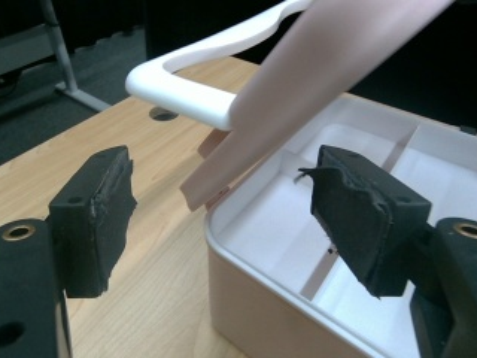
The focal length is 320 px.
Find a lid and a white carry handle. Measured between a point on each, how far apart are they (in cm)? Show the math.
Lid: at (345, 35), depth ≈ 9.3 cm
White carry handle: at (187, 97), depth ≈ 14.5 cm
Offset in the image plane ≈ 4.8 cm
Depth offset = 14.5 - 9.3 = 5.2 cm
Straight-line distance = sqrt(offset in the image plane^2 + depth offset^2) = sqrt(4.8^2 + 5.2^2) = 7.1 cm
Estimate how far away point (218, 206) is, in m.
0.208
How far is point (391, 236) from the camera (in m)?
0.075
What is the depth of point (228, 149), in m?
0.143
